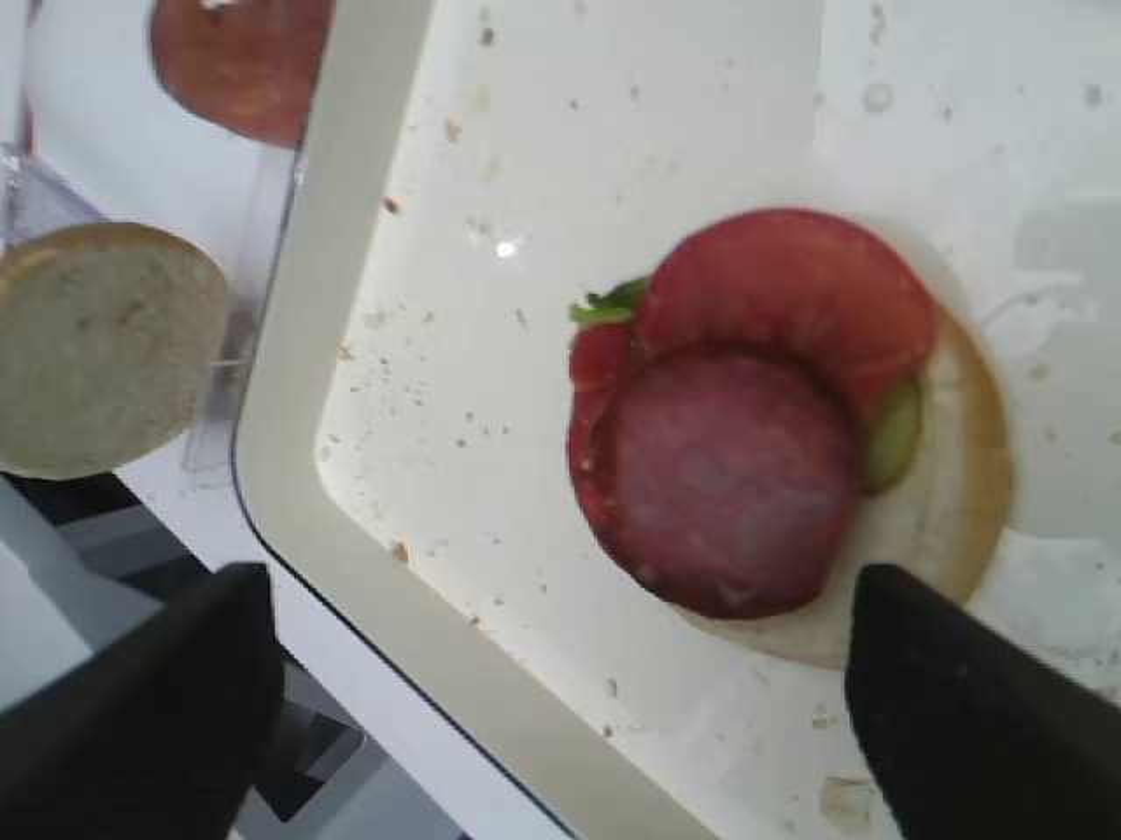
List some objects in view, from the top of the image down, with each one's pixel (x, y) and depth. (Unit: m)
- red salami slice: [246, 67], 0.225 m
- clear plastic container: [90, 125], 0.315 m
- white tray: [477, 172], 0.225 m
- red salami slice: [824, 289], 0.157 m
- green lettuce leaf: [619, 305], 0.184 m
- bread bun: [111, 333], 0.247 m
- red tomato slice: [601, 354], 0.184 m
- red tomato slice: [587, 406], 0.188 m
- green pickle slice: [892, 440], 0.164 m
- red salami slice: [724, 480], 0.166 m
- bread bun: [944, 518], 0.164 m

